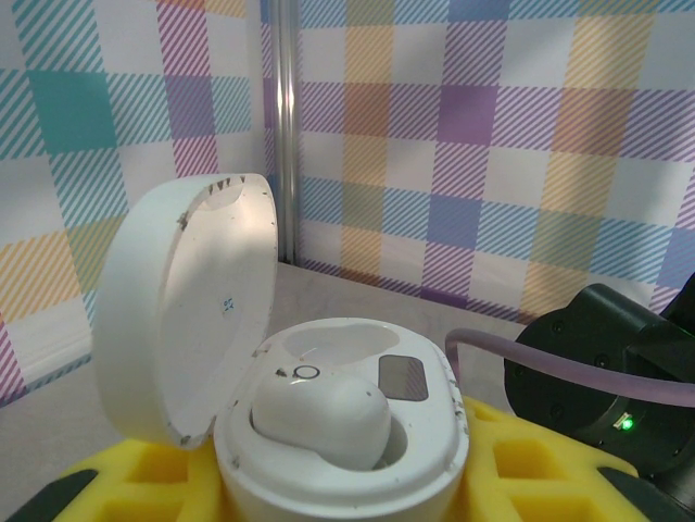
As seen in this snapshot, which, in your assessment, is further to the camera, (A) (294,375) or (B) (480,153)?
(B) (480,153)

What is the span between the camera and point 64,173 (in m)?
0.498

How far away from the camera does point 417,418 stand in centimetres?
6.4

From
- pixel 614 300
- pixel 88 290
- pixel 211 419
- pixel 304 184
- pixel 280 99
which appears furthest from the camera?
pixel 304 184

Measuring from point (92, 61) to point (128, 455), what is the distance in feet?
1.896

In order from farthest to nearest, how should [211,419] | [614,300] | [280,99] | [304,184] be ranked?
1. [304,184]
2. [280,99]
3. [614,300]
4. [211,419]

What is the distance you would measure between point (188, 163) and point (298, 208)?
274mm

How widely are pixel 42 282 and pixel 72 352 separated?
105 mm

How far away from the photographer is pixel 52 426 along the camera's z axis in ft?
1.435

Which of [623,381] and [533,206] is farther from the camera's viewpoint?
[533,206]

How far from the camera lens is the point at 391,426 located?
63mm

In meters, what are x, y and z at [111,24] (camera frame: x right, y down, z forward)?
(-0.279, -0.288, 0.511)

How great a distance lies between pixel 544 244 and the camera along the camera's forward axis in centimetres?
67.6

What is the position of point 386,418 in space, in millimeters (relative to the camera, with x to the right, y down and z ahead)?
(6, 22, 61)

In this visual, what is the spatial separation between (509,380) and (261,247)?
0.158m

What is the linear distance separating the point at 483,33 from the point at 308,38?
306 mm

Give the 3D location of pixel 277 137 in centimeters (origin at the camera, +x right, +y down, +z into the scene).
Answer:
(-12.3, -24.0, 82.1)

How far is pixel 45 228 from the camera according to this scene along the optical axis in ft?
1.611

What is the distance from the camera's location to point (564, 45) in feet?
1.910

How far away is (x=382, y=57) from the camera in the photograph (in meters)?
0.707

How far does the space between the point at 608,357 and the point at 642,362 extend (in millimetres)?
11

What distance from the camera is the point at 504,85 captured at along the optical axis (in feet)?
2.080

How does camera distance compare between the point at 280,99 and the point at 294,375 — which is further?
the point at 280,99
